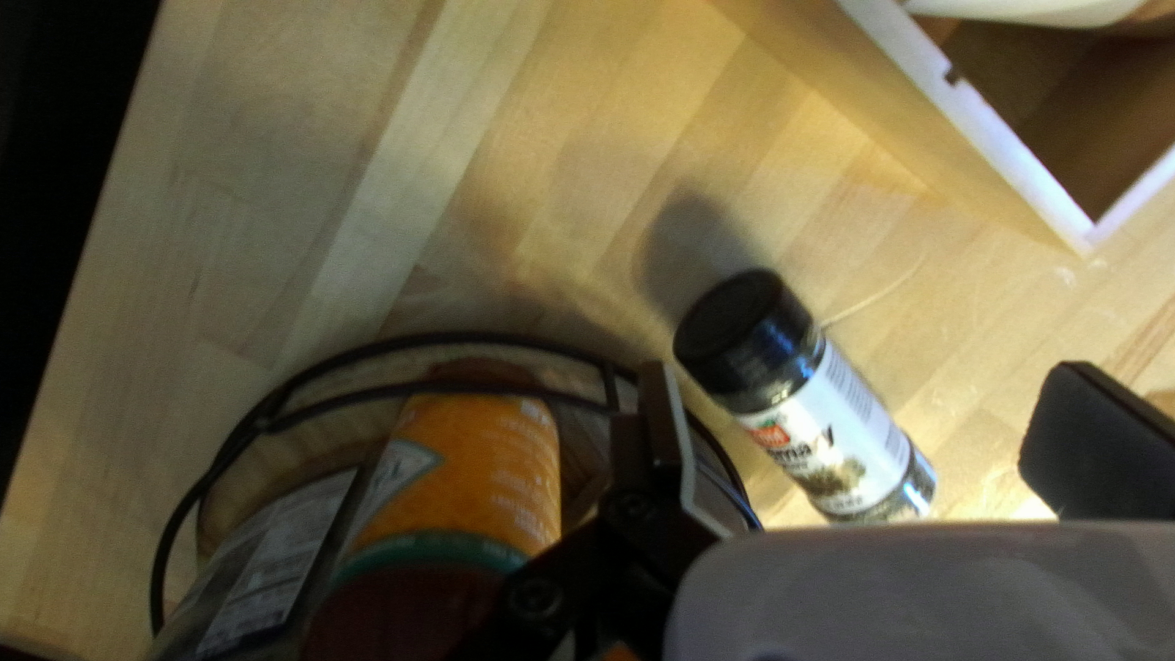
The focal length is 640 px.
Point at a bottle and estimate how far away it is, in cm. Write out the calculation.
Location: (753, 349)
Endpoints: (764, 448), (854, 371)
Apparent size = √((854 − 764)² + (448 − 371)²) = 118 px
Actual size ≈ 4.0 cm
Depth = focal length × actual size ÷ apparent size = 640 × 4.0 ÷ 118 = 21.7 cm
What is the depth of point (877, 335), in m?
0.253
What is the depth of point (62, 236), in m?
0.225
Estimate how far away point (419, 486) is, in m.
0.156
